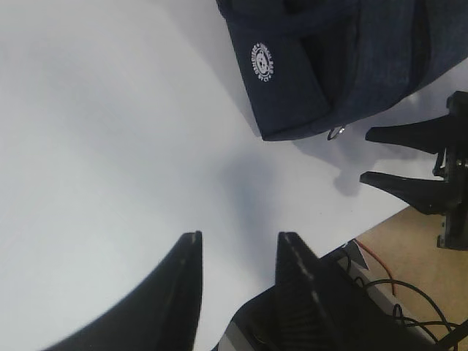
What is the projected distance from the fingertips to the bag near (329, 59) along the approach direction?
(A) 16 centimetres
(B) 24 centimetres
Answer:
(A) 16 centimetres
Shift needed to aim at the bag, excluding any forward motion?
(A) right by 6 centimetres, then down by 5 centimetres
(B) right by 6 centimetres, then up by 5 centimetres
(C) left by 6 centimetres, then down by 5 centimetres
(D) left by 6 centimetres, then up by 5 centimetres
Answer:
(B) right by 6 centimetres, then up by 5 centimetres
